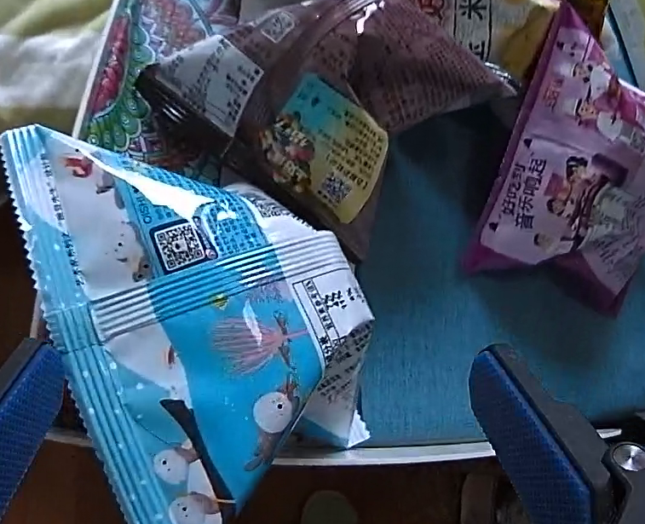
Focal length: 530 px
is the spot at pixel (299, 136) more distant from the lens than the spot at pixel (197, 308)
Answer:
Yep
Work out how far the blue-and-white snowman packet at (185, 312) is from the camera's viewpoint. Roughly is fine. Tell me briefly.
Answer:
The depth is 11 cm.
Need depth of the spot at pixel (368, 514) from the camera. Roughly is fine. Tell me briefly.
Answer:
Looks like 94 cm.
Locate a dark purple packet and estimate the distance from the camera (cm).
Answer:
(321, 99), 17 cm
